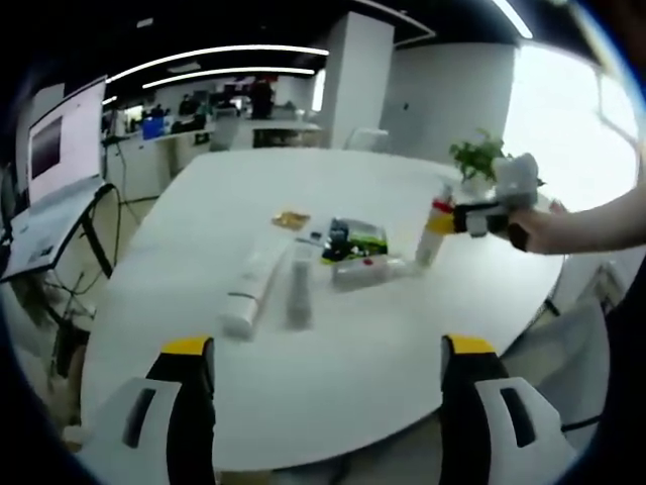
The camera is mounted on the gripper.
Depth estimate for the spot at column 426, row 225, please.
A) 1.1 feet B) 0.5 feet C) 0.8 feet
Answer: A
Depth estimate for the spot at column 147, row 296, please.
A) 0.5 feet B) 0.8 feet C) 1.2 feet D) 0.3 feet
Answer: B
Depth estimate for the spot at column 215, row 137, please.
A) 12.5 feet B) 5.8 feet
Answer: B
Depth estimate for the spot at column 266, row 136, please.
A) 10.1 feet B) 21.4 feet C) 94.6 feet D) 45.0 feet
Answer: A
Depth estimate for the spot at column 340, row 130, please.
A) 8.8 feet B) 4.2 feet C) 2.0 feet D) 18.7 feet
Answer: A
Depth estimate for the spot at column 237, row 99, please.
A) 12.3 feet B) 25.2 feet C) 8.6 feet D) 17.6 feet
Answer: A
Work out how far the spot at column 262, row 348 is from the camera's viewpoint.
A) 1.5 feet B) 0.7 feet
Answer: B
